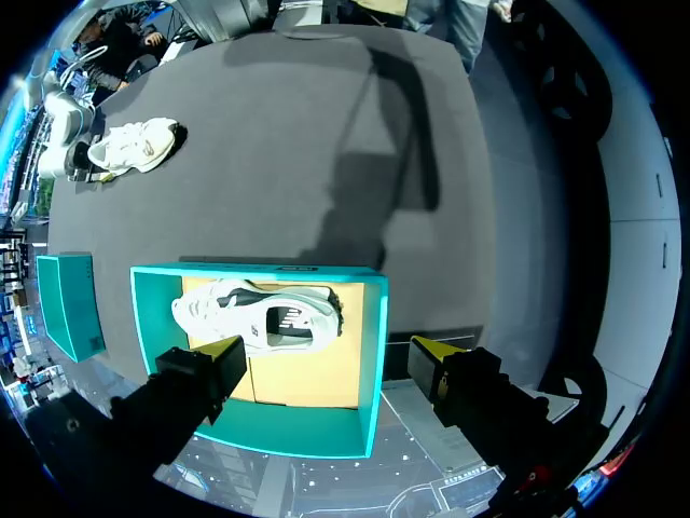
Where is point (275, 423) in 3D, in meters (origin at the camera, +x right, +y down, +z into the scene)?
(-0.115, 0.305, 0.330)

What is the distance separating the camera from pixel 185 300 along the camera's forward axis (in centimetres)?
32.0

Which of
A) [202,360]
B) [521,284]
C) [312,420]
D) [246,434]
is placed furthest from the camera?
[521,284]

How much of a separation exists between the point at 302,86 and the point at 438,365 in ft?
1.638

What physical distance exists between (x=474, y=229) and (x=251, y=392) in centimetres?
55.3

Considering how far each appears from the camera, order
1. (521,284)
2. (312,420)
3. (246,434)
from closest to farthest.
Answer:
(246,434) → (312,420) → (521,284)

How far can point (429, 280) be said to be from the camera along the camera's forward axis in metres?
0.389

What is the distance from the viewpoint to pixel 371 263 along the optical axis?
38.6cm

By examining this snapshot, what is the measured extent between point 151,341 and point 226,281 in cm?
18.3

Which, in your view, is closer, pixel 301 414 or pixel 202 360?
pixel 202 360

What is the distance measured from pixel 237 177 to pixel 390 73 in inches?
15.41

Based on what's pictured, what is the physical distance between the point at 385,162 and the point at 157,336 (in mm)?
513

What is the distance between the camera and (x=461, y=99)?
37.2 cm

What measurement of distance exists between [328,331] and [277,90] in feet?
1.515

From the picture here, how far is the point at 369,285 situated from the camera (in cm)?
33.9

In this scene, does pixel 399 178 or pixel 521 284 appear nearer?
pixel 399 178

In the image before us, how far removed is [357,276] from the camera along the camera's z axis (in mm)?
247

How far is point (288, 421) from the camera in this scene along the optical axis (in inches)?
13.40

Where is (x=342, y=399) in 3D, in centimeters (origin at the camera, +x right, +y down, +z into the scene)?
(0.9, 27.9, 38.9)

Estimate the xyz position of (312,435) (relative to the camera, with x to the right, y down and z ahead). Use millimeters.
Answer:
(-45, 308, 308)

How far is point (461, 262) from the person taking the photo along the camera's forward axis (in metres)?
0.389

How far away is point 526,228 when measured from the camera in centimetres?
53.0
